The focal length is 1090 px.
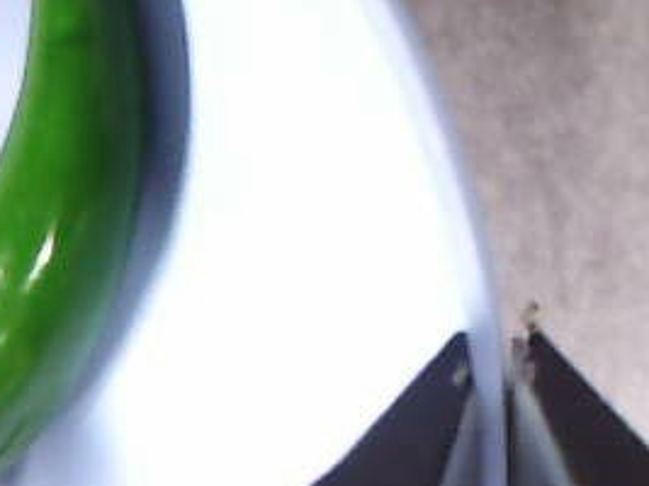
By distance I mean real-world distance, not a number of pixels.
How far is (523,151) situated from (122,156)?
9.6 centimetres

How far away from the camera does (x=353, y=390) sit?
0.499 ft

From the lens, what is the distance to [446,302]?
5.37 inches

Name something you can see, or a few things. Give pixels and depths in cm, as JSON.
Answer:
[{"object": "pepper", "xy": [18, 302], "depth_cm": 17.0}, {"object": "plate", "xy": [309, 181], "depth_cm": 14.8}]

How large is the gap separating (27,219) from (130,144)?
1.8 cm

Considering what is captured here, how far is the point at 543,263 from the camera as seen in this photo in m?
0.230

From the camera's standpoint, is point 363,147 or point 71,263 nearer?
point 363,147

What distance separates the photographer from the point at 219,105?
0.512 ft

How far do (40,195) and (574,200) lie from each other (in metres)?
0.109

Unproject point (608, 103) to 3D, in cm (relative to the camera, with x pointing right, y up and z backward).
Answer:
(5.7, 2.8, -21.5)

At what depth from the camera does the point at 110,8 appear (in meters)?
0.158

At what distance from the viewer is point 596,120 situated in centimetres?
21.7

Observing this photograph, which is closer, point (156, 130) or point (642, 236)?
point (156, 130)

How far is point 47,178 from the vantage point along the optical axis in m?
0.164

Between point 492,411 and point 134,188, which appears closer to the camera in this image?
point 492,411

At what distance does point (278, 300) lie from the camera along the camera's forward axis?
0.519 feet

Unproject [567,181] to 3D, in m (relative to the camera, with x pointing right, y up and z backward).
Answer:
(0.050, 0.013, -0.223)
